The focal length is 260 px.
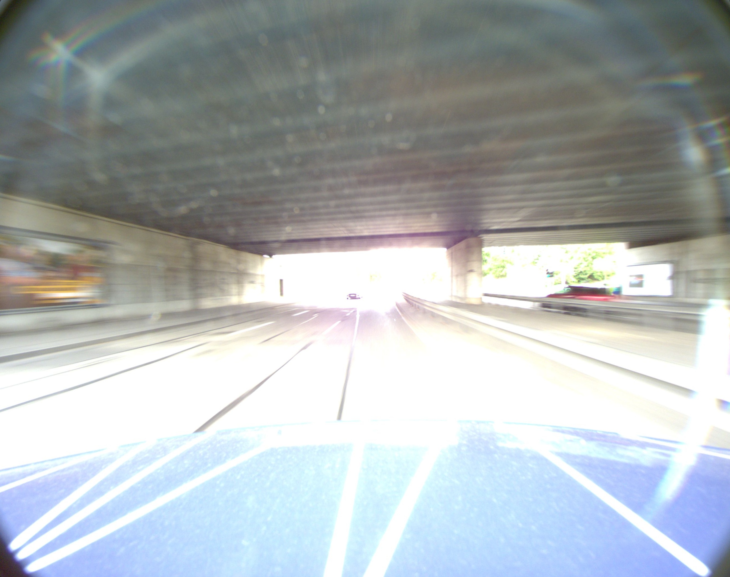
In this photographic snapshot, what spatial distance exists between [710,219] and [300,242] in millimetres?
27363

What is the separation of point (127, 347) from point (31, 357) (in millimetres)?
1771

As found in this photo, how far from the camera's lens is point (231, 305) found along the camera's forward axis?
767 inches

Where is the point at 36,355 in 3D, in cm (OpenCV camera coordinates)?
(-840, 163, 652)

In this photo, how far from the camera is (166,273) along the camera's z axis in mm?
14877

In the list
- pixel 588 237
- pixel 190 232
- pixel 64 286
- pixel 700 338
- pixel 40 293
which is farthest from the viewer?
pixel 588 237

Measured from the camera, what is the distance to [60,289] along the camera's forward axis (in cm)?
1002

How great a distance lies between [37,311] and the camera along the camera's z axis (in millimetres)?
9329

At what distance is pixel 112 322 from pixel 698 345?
20.5m

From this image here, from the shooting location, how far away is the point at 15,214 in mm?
8829

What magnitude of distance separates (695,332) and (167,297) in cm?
2350

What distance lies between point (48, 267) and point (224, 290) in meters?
10.6

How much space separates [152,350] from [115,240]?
27.5 ft

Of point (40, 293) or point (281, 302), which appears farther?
point (281, 302)

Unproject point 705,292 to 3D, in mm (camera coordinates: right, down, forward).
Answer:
(23172, 48, 17497)

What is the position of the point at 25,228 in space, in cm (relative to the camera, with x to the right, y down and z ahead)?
(-1211, -222, 910)

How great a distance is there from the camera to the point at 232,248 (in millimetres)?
22922

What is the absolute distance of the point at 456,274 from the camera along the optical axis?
21.0 metres

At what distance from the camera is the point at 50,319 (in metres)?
9.74

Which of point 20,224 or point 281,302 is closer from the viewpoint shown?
point 20,224

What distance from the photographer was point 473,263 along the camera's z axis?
1794 cm

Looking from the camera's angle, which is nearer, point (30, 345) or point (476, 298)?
point (30, 345)

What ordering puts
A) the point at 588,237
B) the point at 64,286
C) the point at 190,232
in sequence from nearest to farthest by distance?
the point at 64,286, the point at 190,232, the point at 588,237
